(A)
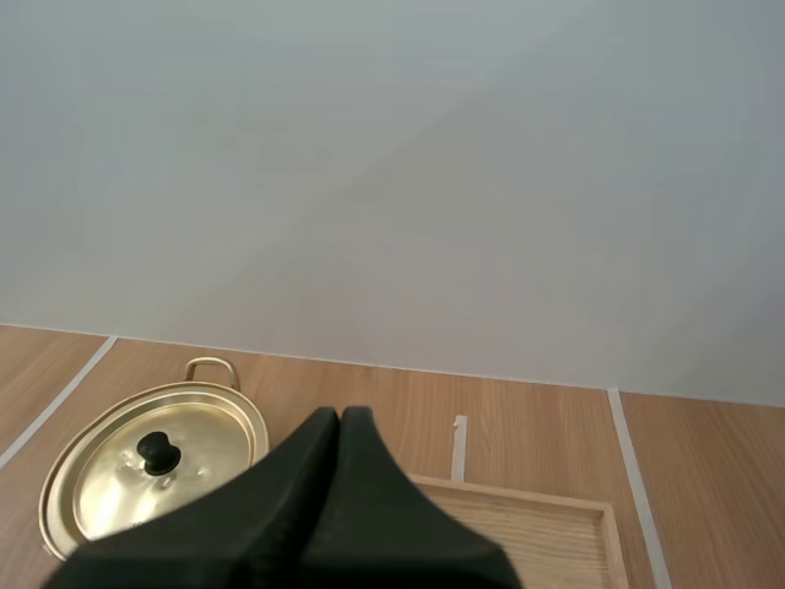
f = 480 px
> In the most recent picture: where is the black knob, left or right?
Left
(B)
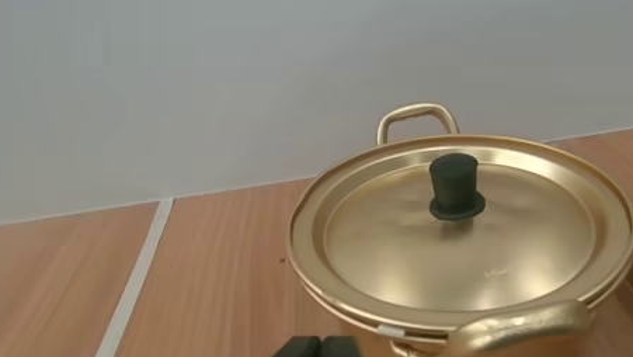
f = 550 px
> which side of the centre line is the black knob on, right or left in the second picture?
Right
